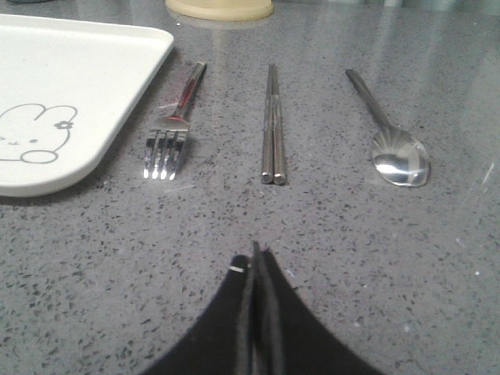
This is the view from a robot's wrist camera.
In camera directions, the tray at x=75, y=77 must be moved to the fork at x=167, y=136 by 9.2cm right, 5.7cm down and 8.1cm back.
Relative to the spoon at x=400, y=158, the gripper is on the left.
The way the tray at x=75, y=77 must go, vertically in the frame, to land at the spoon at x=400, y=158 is down.
